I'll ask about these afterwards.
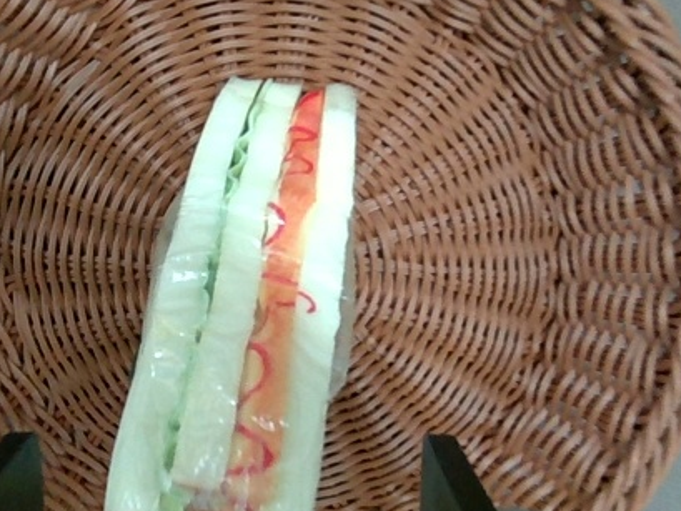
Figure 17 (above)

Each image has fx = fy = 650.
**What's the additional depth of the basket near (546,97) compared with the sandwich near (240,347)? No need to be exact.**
0.08 m

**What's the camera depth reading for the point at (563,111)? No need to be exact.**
0.24 m

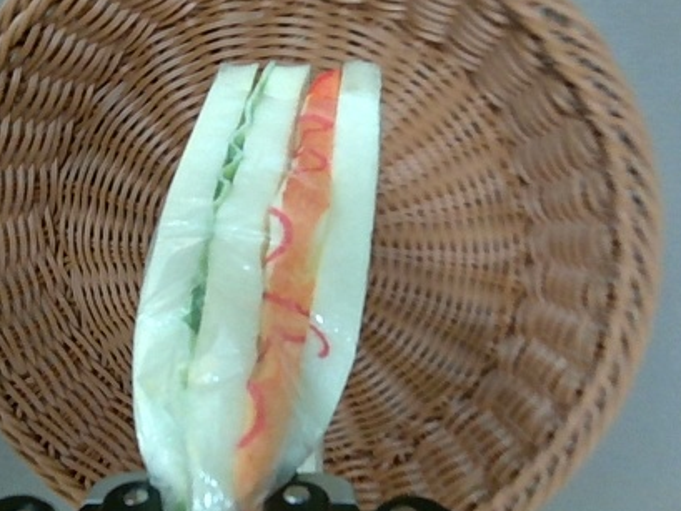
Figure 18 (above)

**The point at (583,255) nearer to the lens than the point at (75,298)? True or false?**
true

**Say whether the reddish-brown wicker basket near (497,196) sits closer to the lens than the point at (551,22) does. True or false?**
false

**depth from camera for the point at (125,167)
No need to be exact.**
0.29 m

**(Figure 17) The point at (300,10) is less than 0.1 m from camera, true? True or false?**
false

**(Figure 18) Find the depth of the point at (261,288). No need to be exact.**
0.14 m

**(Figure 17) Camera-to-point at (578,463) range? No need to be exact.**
0.24 m

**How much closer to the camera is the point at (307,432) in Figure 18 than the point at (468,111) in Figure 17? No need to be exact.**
0.12 m

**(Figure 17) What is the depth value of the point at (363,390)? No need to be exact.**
0.26 m

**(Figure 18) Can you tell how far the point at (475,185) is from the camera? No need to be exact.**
0.28 m

